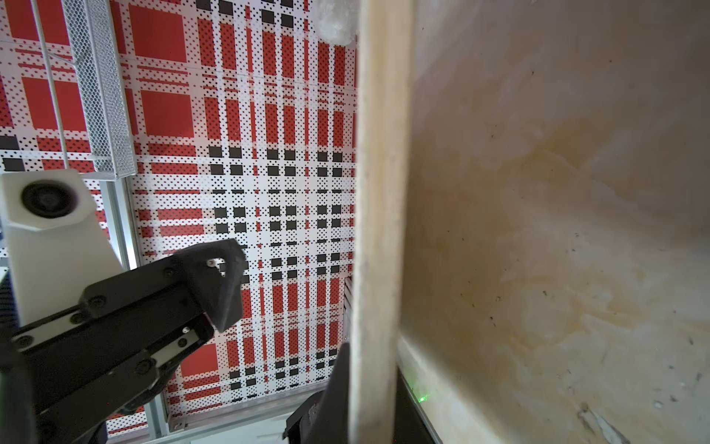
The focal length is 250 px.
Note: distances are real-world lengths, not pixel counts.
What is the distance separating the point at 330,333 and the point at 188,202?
0.439 meters

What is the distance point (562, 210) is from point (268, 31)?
0.518 meters

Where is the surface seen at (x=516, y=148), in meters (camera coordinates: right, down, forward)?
(0.112, -0.046, 0.176)

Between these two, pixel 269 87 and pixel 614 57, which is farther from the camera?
pixel 269 87

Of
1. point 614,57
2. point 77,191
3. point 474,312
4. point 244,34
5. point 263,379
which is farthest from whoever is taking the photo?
point 263,379

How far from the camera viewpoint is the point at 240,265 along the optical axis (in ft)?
0.508

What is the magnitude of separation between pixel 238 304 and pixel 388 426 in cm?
15.5

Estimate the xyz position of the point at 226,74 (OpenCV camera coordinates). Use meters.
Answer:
(-0.233, -0.239, 0.441)

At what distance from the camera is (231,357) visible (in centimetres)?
57.1

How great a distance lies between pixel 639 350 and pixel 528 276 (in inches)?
2.30

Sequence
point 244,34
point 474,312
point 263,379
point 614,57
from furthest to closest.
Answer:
point 263,379, point 244,34, point 474,312, point 614,57

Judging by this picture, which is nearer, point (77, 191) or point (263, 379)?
point (77, 191)

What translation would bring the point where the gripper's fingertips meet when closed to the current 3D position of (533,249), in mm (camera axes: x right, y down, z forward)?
(117, -31, 72)

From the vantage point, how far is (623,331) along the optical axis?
4.91 inches

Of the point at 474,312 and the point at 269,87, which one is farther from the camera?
the point at 269,87

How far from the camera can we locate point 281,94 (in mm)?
480

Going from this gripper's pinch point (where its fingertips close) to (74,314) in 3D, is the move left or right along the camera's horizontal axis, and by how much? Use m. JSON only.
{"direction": "left", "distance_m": 0.166}

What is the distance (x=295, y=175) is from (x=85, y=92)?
1.063ft

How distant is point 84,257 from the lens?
15.9cm

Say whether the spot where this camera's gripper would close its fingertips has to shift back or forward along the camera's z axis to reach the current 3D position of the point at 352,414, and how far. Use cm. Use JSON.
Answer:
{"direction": "back", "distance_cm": 4.4}

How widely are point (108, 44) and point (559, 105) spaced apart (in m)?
0.545

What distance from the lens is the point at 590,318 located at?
13.8 cm

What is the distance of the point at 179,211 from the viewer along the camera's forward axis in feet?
1.523

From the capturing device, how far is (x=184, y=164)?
45.0 centimetres

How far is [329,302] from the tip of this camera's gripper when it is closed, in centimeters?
55.9

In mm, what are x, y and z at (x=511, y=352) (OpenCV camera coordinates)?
(114, 93, 185)

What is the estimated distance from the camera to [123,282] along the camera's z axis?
0.159 meters
